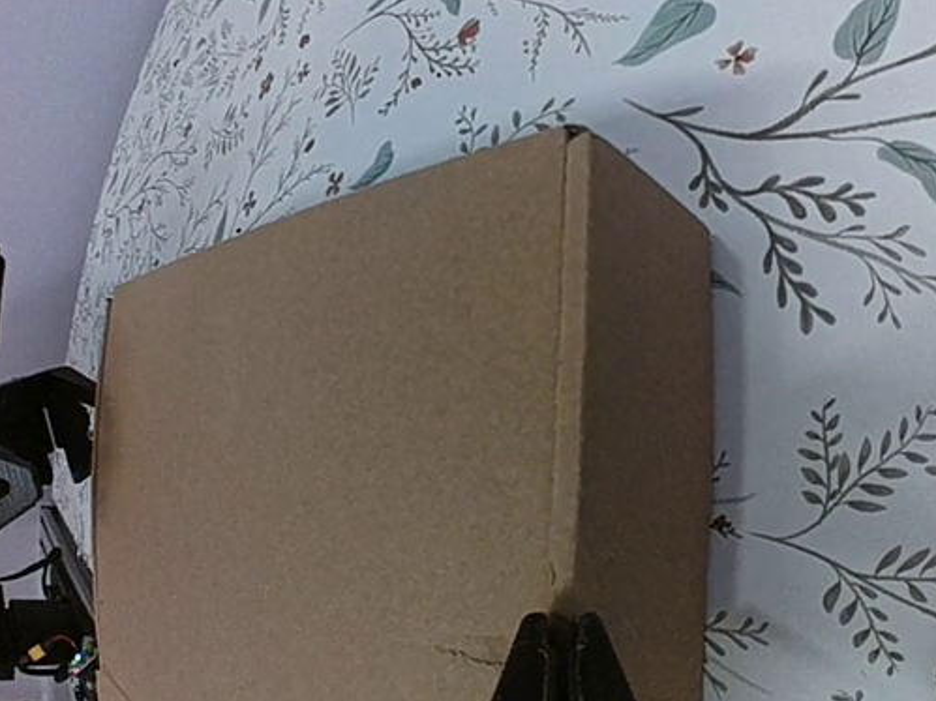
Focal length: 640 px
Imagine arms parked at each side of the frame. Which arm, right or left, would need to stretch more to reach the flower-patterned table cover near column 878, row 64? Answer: left
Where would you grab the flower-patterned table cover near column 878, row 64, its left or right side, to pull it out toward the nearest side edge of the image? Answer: right
